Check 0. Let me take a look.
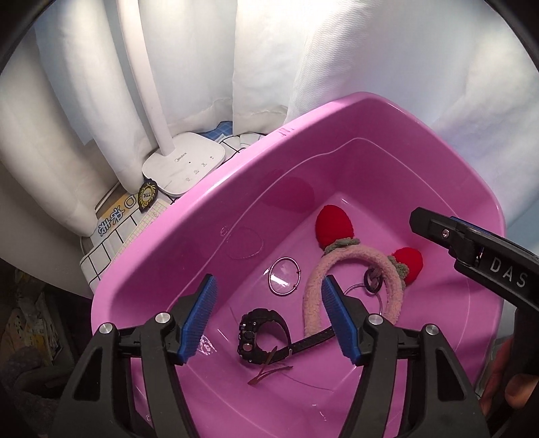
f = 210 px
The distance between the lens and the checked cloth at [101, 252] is 10.8in.
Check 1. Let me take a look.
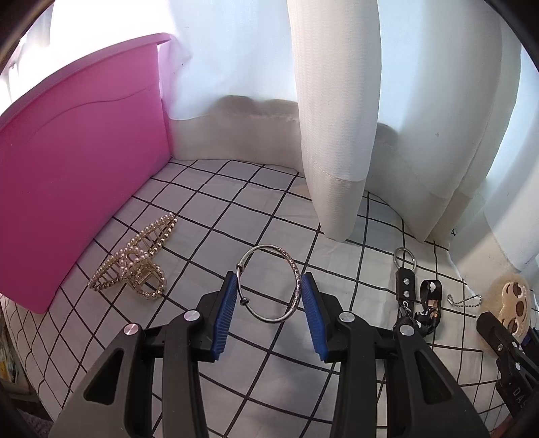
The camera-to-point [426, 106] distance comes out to 4.6in.
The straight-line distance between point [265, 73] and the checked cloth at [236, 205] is 6.0in.
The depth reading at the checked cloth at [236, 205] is 8.4in.
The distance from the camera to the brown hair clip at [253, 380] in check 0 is 8.1in.
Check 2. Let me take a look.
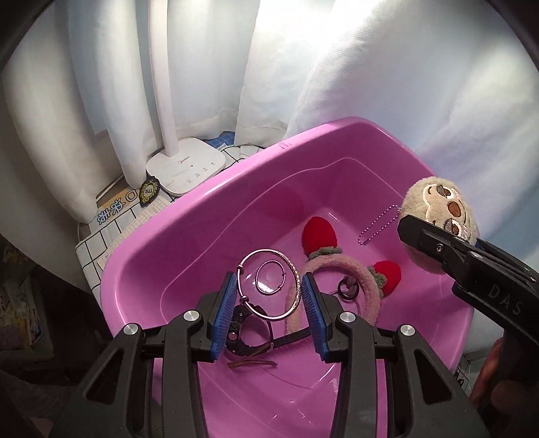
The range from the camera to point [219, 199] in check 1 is 8.6in.
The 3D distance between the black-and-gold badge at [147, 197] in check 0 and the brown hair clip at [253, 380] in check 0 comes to 13.2in.
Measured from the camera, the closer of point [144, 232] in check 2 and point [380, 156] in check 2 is point [144, 232] in check 2.
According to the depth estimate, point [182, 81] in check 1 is 7.3in from the camera.
